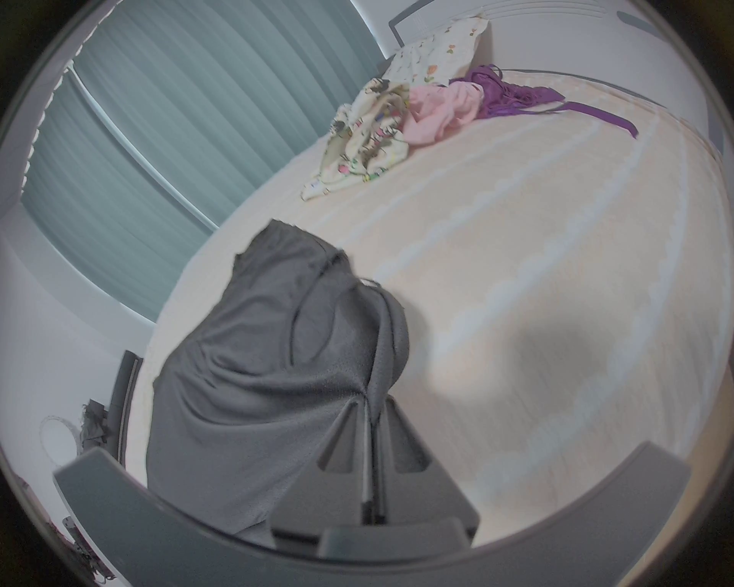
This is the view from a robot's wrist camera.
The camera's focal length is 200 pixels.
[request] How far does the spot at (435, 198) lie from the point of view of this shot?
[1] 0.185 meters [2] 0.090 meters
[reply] 1
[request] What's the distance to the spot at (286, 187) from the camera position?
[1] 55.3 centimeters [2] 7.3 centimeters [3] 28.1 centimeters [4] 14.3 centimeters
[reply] 1
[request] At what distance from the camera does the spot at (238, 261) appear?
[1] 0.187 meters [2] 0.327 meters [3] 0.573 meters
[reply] 2
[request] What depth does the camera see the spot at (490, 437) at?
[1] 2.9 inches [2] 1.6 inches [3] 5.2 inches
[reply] 1
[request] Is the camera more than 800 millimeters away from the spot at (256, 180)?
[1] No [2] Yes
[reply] 2
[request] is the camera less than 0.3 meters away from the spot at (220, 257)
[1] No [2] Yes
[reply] 1
